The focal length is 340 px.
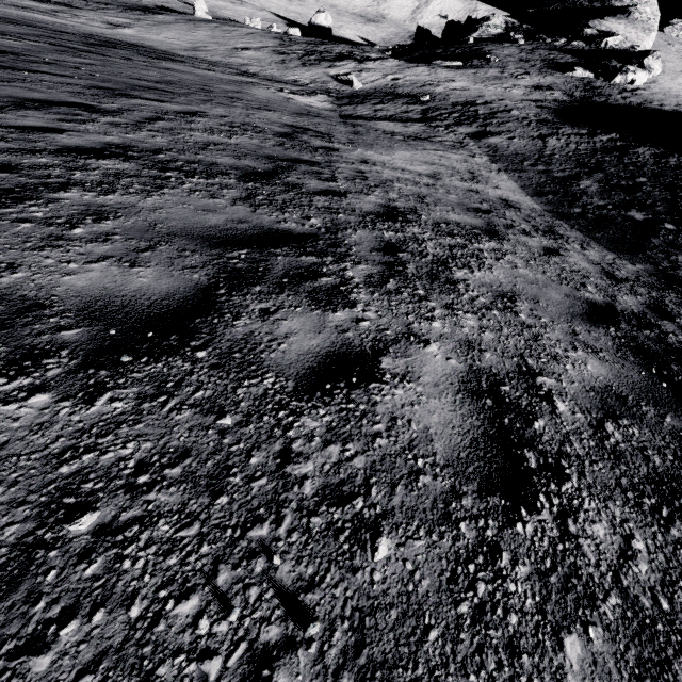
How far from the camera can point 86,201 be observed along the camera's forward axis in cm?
325

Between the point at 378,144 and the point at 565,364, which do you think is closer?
the point at 565,364

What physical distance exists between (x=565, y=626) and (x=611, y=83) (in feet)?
145

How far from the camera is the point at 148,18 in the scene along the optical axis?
1057 inches

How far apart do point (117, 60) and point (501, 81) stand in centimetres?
2774

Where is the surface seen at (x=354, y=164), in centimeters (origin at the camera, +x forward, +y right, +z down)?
(779, 30, -403)

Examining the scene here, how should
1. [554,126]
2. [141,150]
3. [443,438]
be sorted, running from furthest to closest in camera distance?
1. [554,126]
2. [141,150]
3. [443,438]

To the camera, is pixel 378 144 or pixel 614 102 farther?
pixel 614 102

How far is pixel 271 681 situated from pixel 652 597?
158 centimetres

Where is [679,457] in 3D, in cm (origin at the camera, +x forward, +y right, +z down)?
(225, 223, 77)

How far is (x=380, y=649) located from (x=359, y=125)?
15.7 m

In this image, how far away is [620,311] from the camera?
14.7 ft

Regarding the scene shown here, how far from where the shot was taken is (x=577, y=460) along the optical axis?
2.00m

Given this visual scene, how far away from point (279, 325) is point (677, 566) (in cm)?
243

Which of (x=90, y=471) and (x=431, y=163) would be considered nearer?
(x=90, y=471)

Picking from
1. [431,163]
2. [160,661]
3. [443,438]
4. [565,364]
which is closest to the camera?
[160,661]

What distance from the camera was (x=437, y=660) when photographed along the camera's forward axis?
1.11 m

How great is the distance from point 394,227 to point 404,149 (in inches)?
312

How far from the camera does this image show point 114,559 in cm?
114

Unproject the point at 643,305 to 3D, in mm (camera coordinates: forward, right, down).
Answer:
(4988, 4419, -522)

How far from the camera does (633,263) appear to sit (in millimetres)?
7379

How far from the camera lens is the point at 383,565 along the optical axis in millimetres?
1300

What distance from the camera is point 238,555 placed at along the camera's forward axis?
1.22 metres
